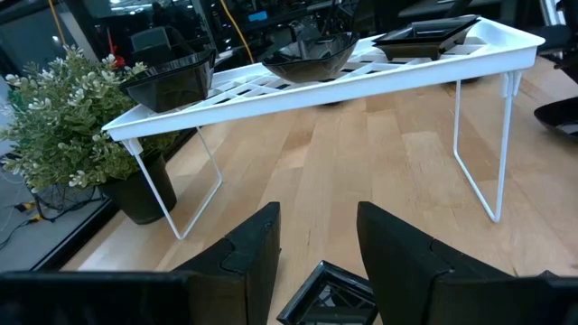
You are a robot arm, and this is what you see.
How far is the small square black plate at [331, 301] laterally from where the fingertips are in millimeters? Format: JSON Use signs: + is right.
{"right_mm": 21}
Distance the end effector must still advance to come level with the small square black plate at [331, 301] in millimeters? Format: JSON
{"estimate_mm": 81}
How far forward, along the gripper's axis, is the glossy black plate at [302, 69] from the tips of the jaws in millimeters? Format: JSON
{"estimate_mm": 145}
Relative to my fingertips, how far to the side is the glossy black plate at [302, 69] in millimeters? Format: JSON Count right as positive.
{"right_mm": -2}
